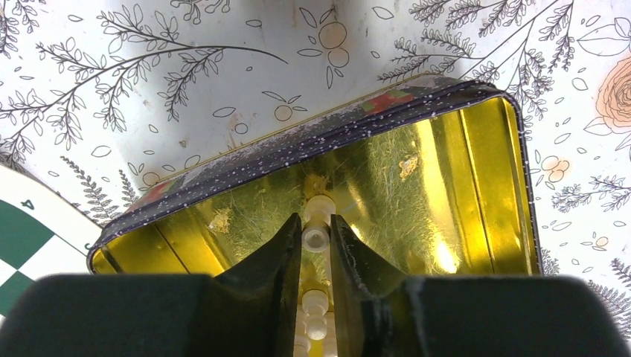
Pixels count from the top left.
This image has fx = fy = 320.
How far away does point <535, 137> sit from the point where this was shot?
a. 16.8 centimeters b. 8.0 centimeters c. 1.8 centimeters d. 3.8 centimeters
a
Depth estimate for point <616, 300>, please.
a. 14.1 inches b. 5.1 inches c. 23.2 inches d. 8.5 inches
d
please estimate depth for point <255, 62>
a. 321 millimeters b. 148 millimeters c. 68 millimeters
b
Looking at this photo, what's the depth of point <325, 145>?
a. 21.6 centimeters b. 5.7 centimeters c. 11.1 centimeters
c
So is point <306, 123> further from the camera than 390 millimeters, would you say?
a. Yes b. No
b
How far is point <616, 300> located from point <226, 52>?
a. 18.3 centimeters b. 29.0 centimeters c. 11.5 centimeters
b
